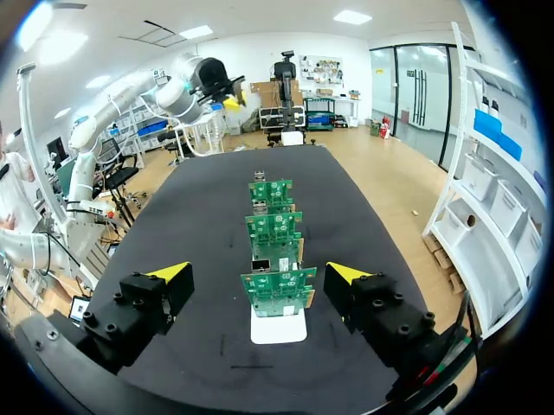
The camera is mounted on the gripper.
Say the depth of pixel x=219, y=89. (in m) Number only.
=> 0.368
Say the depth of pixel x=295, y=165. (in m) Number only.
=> 0.644
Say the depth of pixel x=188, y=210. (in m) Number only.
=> 0.481
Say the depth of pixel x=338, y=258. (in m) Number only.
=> 0.310
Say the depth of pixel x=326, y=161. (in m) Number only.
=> 0.654
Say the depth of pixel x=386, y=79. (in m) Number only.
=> 2.762
